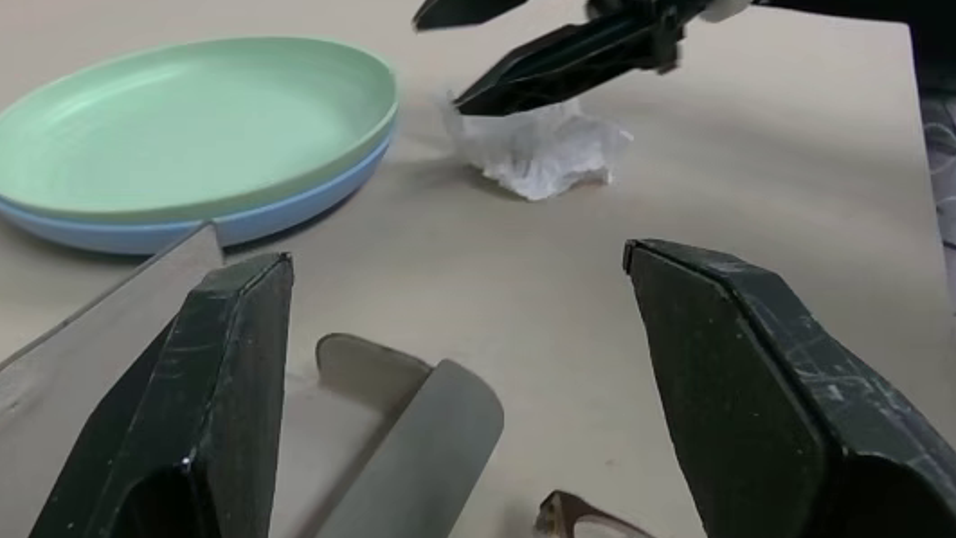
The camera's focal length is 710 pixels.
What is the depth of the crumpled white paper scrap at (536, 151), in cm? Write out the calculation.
Physical size ≈ 8.0 cm
Opposite edges: (458, 157), (627, 145)
Size in the image = sqrt((627 - 458)^2 + (157 - 145)^2) = 169 px
Depth = focal length * physical size / size in the image = 710 * 8.0 / 169 = 33.6 cm
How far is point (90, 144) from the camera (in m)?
0.344
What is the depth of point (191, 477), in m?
0.060
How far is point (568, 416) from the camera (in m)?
0.207
